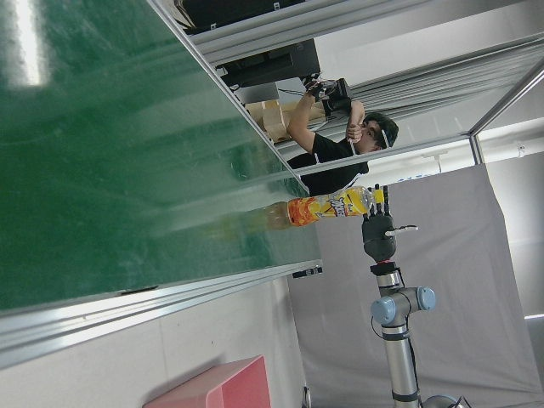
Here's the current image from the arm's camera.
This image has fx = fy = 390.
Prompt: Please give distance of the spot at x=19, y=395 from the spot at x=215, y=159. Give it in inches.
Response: 11.7 inches.

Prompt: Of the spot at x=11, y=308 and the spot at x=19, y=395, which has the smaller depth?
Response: The spot at x=11, y=308.

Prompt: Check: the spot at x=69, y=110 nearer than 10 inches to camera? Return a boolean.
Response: True

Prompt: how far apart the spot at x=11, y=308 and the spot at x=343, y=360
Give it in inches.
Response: 67.7 inches.

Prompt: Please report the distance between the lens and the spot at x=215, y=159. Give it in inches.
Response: 16.8 inches.

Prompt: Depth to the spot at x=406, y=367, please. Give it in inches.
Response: 46.8 inches.

